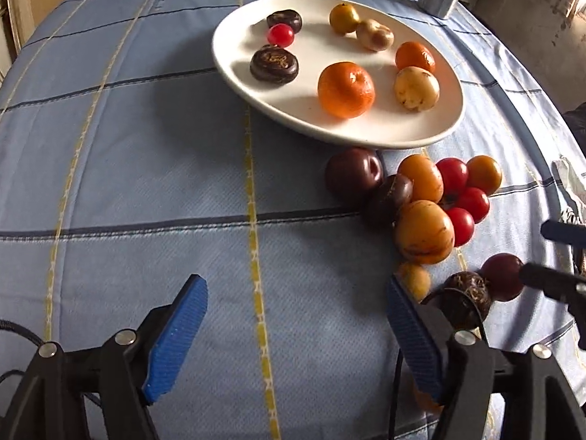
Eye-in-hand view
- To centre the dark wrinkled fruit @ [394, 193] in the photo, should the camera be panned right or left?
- right
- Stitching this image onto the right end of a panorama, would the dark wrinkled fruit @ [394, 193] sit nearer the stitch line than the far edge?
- no
